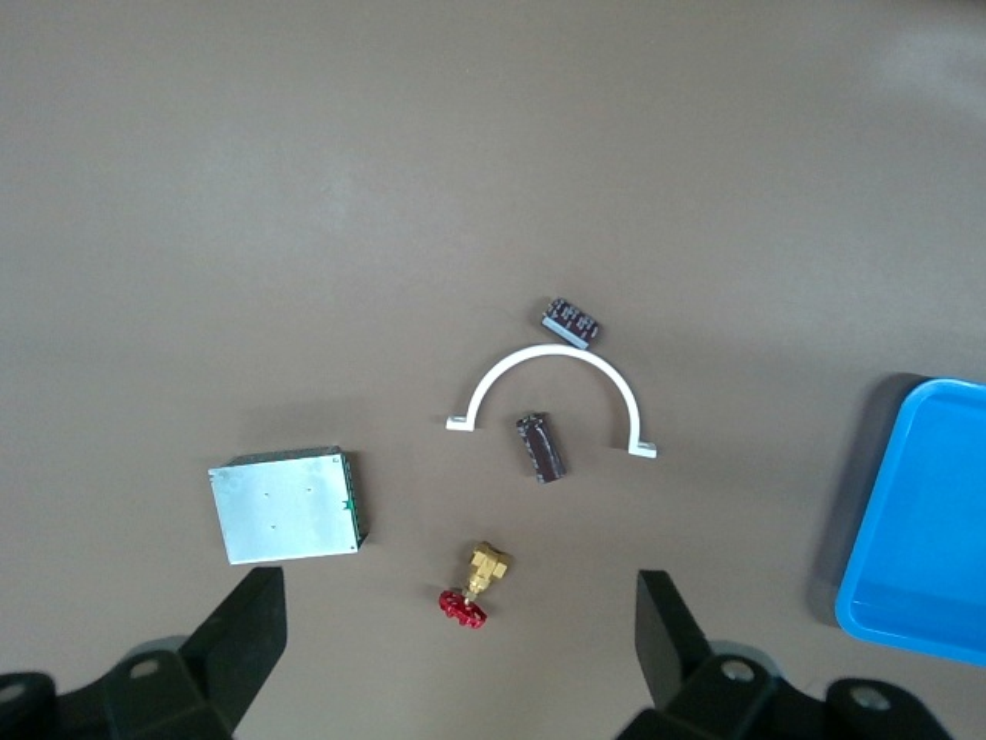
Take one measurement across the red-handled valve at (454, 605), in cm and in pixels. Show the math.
Real size ≈ 5.1 cm
Edges: (439, 595), (483, 624)
Size in pixels = √((483 - 439)² + (624 - 595)²) = 53 px
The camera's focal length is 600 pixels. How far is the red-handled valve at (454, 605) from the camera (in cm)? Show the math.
Depth = focal length × real size / size in pixels = 600 × 5.1 / 53 = 57.7 cm
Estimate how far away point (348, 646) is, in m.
0.625
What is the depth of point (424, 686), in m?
0.630
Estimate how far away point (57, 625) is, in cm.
63.1
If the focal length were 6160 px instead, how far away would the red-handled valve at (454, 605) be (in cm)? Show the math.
Depth = focal length × real size / size in pixels = 6160 × 5.1 / 53 = 592.8 cm
